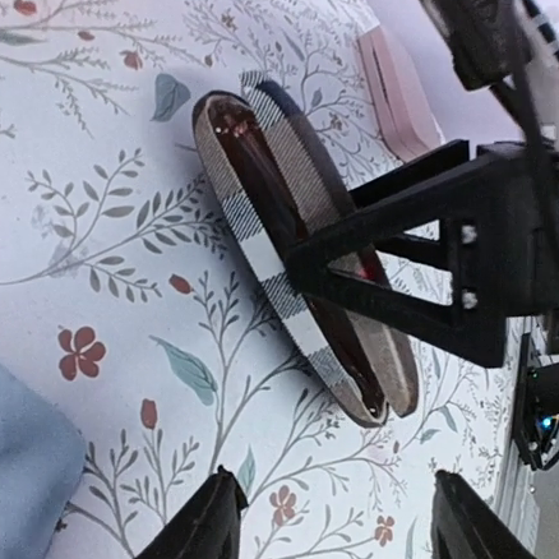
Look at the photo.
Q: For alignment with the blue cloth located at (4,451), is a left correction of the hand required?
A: yes
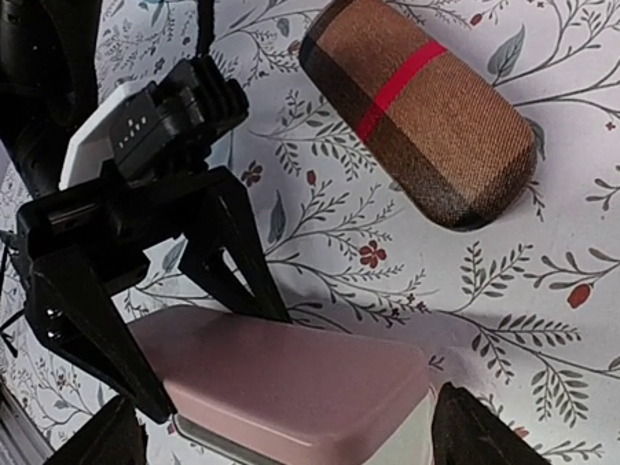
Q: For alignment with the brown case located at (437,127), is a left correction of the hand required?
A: no
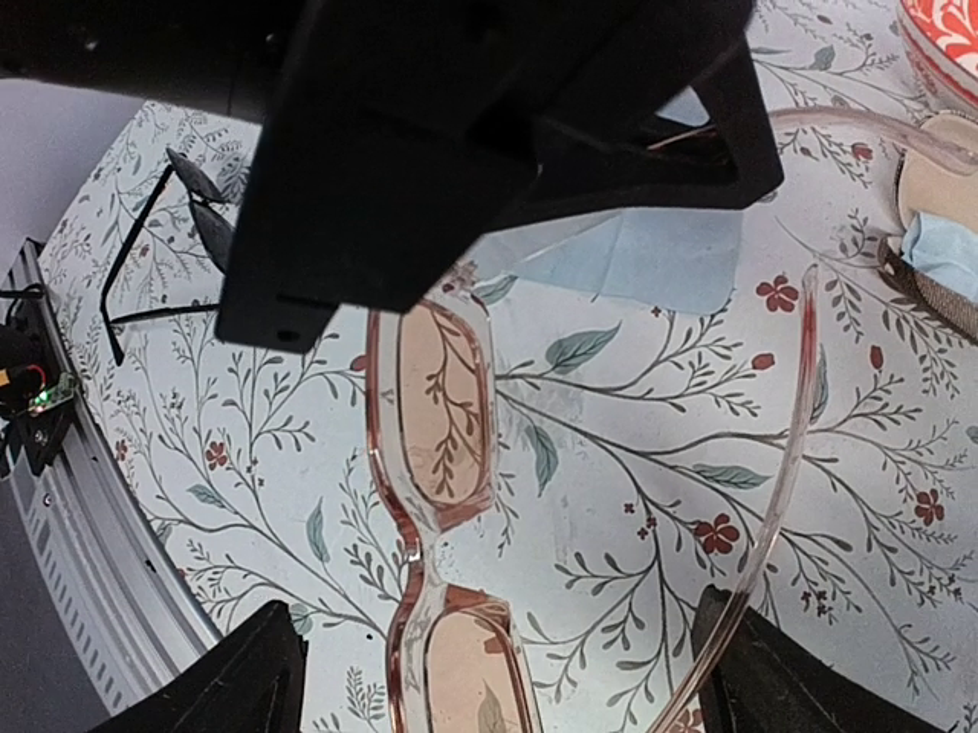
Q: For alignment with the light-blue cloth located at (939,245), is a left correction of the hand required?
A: no
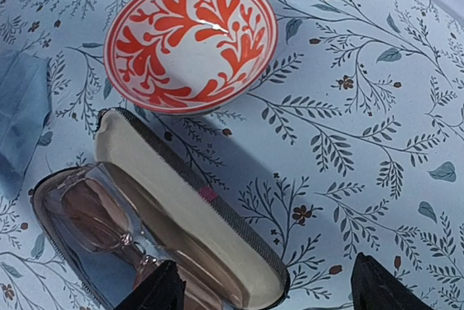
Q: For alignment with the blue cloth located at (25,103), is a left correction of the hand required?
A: yes
